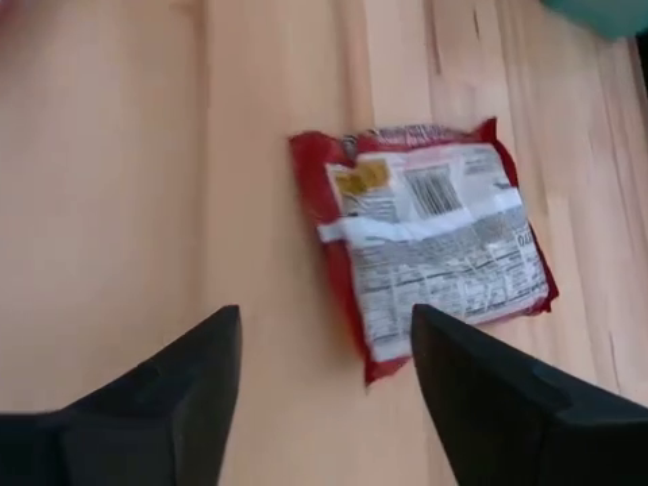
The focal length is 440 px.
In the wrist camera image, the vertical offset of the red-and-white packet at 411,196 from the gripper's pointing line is 0.004 metres up.
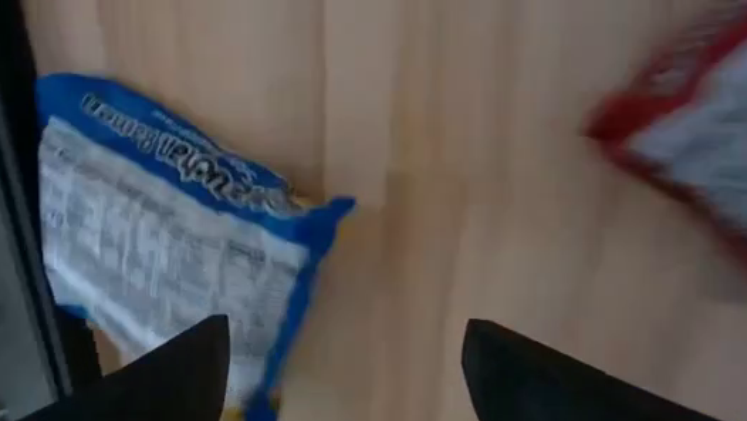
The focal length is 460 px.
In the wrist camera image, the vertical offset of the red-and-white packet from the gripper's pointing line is 0.049 metres up.
